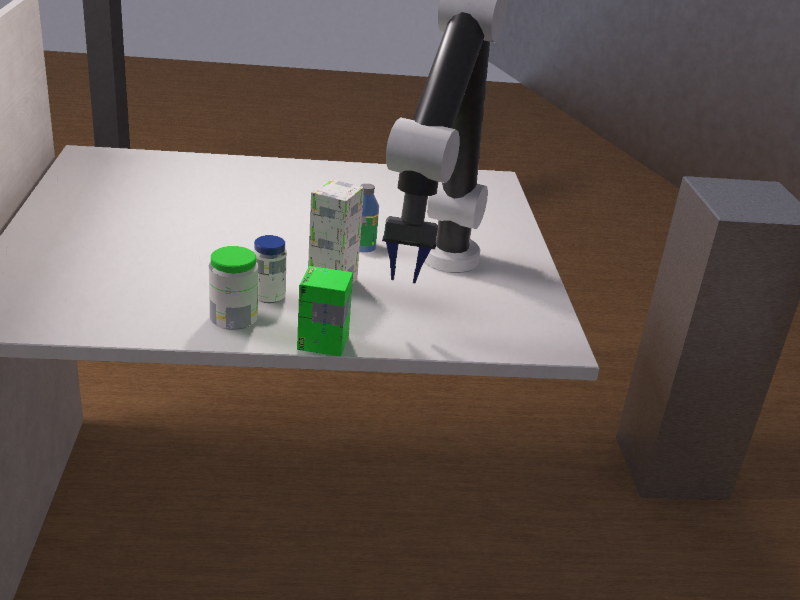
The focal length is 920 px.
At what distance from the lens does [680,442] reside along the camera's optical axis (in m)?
2.582

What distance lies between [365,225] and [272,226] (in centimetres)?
23.2

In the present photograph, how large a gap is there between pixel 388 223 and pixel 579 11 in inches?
172.74

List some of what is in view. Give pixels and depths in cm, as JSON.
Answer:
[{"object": "box", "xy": [324, 310], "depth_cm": 155.5}]

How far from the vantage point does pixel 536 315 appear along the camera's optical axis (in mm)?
1780

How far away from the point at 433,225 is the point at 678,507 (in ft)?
4.864

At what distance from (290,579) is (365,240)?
3.040 ft

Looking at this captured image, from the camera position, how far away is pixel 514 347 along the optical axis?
5.484 feet

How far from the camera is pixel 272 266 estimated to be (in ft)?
5.538

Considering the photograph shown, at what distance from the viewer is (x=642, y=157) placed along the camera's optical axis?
511.1 centimetres

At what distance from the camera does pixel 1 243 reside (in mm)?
1845

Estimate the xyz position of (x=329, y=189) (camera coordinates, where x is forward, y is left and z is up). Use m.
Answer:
(1.718, 0.132, 0.207)

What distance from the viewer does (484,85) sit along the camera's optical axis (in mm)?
1708

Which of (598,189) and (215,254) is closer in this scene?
(215,254)

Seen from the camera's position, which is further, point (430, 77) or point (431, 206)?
point (431, 206)

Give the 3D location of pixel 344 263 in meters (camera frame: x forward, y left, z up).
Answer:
(1.752, 0.106, 0.070)

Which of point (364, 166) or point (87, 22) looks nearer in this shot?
point (364, 166)

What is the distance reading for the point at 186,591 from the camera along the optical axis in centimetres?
224.0
